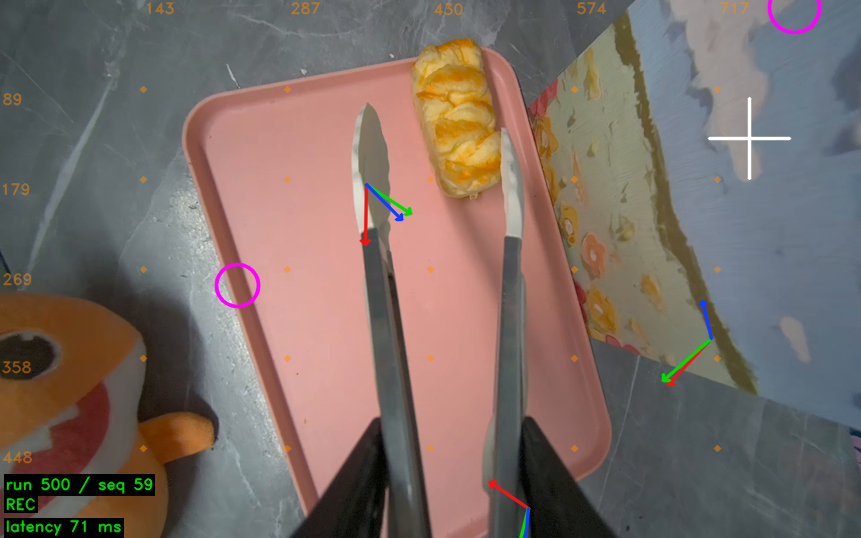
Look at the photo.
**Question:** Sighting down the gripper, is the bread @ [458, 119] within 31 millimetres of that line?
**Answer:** no

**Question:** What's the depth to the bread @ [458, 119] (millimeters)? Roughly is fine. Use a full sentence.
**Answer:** From the lens, the bread @ [458, 119] is about 226 millimetres away.

